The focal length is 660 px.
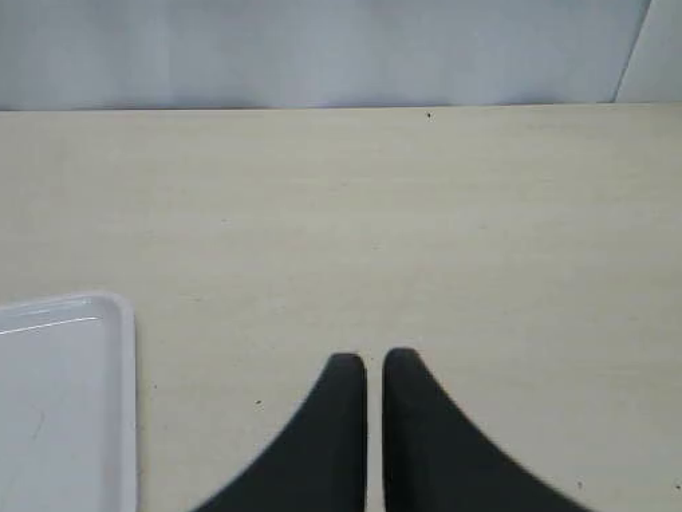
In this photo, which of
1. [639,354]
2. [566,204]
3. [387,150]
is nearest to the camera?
[639,354]

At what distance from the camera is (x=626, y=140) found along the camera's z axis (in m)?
0.645

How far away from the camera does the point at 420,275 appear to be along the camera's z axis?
0.459 meters

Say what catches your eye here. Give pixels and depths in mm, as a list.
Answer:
- tray (15, 448): 337 mm

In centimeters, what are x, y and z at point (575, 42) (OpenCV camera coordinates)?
(22.8, -20.8, 64.2)

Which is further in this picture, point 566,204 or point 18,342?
point 566,204

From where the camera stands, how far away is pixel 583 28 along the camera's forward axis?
63.3cm

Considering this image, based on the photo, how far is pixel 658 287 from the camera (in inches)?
17.71

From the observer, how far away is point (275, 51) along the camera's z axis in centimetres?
63.2

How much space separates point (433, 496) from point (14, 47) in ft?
2.188

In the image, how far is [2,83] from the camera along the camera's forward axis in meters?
0.645

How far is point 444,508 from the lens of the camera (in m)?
0.067

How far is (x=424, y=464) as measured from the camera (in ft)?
0.255

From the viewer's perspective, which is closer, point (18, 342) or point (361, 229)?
point (18, 342)

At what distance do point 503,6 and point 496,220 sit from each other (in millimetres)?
226

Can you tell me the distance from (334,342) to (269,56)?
0.345 metres

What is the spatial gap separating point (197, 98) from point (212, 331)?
13.20 inches

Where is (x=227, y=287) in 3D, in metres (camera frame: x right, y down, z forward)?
(-0.077, 0.021, 0.446)
